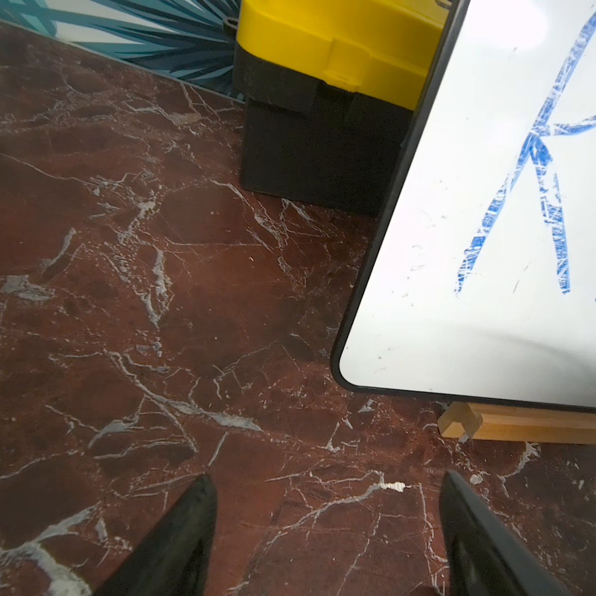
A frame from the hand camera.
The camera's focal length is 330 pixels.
Question: How far must the fingertips go to be at the wooden stand seen at (x=501, y=423)? Round it.
Answer: 19 cm away.

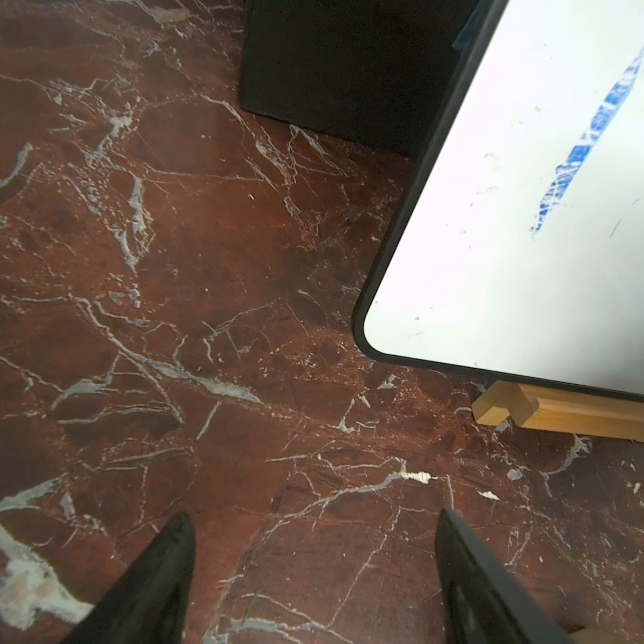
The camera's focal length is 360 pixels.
Question: How far must the fingertips go to be at the wooden stand seen at (x=538, y=408)? Round it.
Answer: 16 cm away.

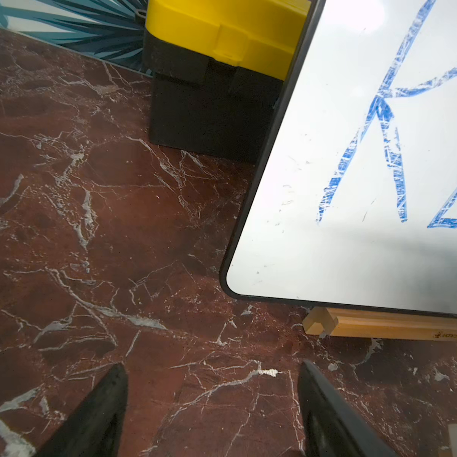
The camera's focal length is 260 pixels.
Question: How far must the fingertips go to be at the wooden stand seen at (x=342, y=322)? Round it.
Answer: 18 cm away.

